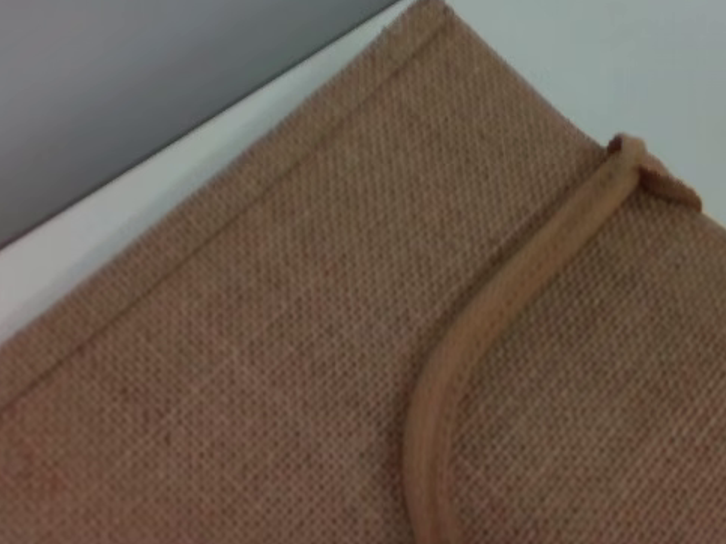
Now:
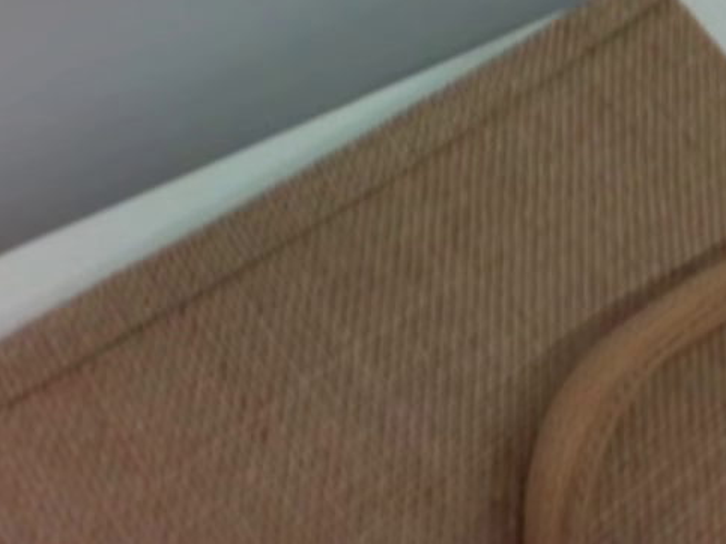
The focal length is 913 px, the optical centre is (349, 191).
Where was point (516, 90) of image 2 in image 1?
[338, 117]
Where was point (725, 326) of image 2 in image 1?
[525, 282]
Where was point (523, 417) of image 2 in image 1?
[376, 383]
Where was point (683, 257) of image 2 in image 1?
[488, 232]
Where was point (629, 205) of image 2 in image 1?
[441, 196]
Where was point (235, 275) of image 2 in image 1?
[123, 313]
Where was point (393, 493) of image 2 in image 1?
[279, 465]
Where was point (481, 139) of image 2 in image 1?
[315, 162]
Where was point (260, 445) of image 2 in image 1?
[165, 448]
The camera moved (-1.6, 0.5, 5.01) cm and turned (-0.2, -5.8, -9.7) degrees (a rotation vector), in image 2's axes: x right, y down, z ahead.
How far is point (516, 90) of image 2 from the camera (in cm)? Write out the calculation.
Match in image 1: (338, 117)
Lens distortion: small
Corrected for the turn = (338, 117) rotated by (0.2, 5.8, 9.7) degrees = (443, 120)
Shift in x = 443 - 516 = -73 px
Pixels from centre = 443 - 349 = 94 px
Depth = (focal length * move right - pixels from centre * move ahead) / shift = (913 * (-1.6) - 94 * 5.01) / (-73) = (-1460.8 - 470.94) / (-73) = -1931.74 / (-73) = 26.5 cm
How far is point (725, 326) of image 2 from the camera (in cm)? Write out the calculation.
Match in image 1: (525, 282)
Lens distortion: small
Corrected for the turn = (525, 282) rotated by (0.2, 5.8, 9.7) degrees = (604, 318)
Shift in x = 604 - 725 = -121 px
Pixels from centre = 604 - 349 = 255 px
Depth = (focal length * move right - pixels from centre * move ahead) / shift = (913 * (-1.6) - 255 * 5.01) / (-121) = (-1460.8 - 1277.55) / (-121) = -2738.35 / (-121) = 22.6 cm
